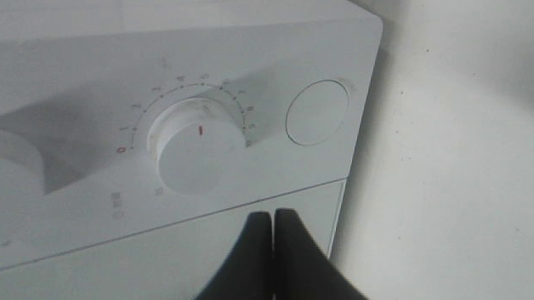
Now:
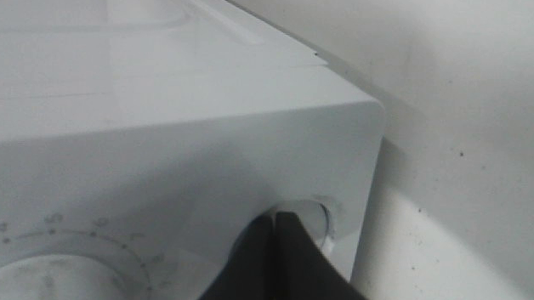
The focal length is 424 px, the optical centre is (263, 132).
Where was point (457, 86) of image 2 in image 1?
[427, 9]
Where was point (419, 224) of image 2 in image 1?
[401, 101]
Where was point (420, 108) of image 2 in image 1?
[404, 26]
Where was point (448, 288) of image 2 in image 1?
[418, 135]
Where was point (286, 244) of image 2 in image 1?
on the gripper
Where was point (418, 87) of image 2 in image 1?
[404, 12]
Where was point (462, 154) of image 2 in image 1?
[428, 50]
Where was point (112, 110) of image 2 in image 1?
[231, 16]
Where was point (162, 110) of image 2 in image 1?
[257, 17]
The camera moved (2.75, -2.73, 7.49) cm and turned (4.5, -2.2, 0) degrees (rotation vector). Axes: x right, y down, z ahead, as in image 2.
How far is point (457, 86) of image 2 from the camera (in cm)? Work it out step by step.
In image 1: (427, 9)
Lens distortion: small
With the camera's turn undone = (427, 9) rotated by (-4.5, 2.2, 0) degrees = (443, 43)
Disparity in y = 43 - 86 = -43 px
Pixels from centre = 43 - 132 = -89 px
Depth = (focal length × move down - pixels from centre × move ahead) / disparity = (424 × (-2.73) - (-89) × 7.49) / (-43) = (-1157.52 - (-666.61)) / (-43) = -490.91 / (-43) = 11.4 cm
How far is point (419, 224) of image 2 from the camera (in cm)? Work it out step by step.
In image 1: (401, 101)
Lens distortion: small
With the camera's turn undone = (401, 101) rotated by (-4.5, 2.2, 0) degrees = (419, 134)
Disparity in y = 134 - 224 = -90 px
Pixels from centre = 134 - 132 = 2 px
Depth = (focal length × move down - pixels from centre × move ahead) / disparity = (424 × (-2.73) - 2 × 7.49) / (-90) = (-1157.52 - 14.98) / (-90) = -1172.5 / (-90) = 13.0 cm
